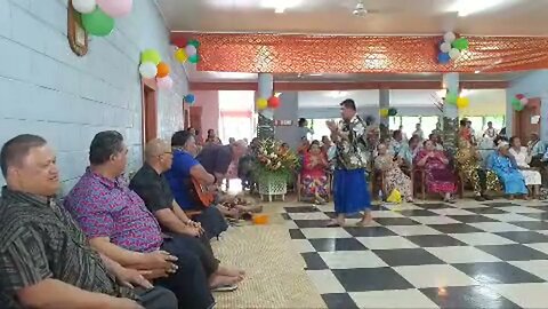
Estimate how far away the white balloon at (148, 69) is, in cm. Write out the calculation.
Endpoints: (138, 69), (157, 69)
True size ≈ 16.6 cm
Size in pixels = 157 - 138 = 19 px
Focal length ≈ 530 px
Distance = focal length * true size / size in pixels = 530 * 16.6 / 19 = 463.1 cm
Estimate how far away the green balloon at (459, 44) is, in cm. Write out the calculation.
Endpoints: (451, 43), (468, 43)
True size ≈ 25.2 cm
Size in pixels = 468 - 451 = 17 px
Distance = focal length * true size / size in pixels = 530 * 25.2 / 17 = 785.6 cm
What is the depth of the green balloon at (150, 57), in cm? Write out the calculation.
Endpoints: (140, 56), (160, 56)
True size ≈ 19.0 cm
Size in pixels = 160 - 140 = 20 px
Distance = focal length * true size / size in pixels = 530 * 19.0 / 20 = 503.5 cm
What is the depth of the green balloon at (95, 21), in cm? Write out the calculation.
Endpoints: (81, 21), (114, 21)
True size ≈ 17.3 cm
Size in pixels = 114 - 81 = 33 px
Distance = focal length * true size / size in pixels = 530 * 17.3 / 33 = 277.8 cm
